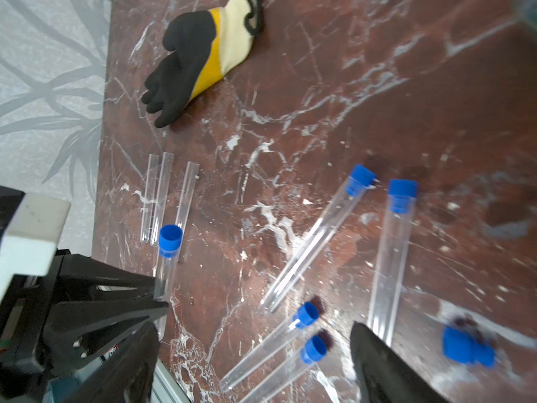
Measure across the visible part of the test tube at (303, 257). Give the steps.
Real span ≈ 16.2 cm
Edge pixels: (263, 314), (367, 169)
Span in the image = √((367 − 263)² + (314 − 169)²) = 178 px
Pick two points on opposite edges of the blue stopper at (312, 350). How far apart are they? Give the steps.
Real span ≈ 2.3 cm
Edge pixels: (302, 360), (323, 341)
Span in the image = √((323 − 302)² + (360 − 341)²) = 28 px
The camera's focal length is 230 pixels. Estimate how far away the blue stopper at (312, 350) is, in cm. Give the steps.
Depth = focal length × real span ÷ span in the image = 230 × 2.3 ÷ 28 = 18.9 cm
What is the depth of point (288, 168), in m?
0.218
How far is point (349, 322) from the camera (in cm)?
17.7
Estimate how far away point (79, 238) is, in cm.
68.3
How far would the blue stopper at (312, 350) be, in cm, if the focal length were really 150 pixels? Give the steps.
Depth = focal length × real span ÷ span in the image = 150 × 2.3 ÷ 28 = 12.3 cm
